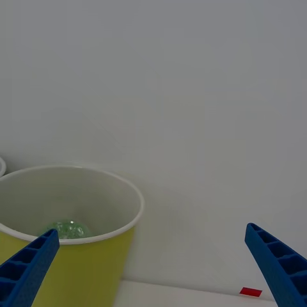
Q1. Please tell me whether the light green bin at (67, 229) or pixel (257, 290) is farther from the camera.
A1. Pixel (257, 290).

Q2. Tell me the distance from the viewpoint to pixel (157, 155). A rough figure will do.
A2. 42 cm.

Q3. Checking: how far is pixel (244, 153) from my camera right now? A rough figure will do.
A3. 42 cm.

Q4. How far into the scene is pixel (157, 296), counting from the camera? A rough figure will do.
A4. 48 cm.

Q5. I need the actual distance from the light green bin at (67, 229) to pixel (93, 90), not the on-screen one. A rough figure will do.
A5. 24 cm.

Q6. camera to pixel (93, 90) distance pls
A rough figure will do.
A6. 39 cm.

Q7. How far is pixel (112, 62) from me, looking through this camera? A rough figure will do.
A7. 38 cm.

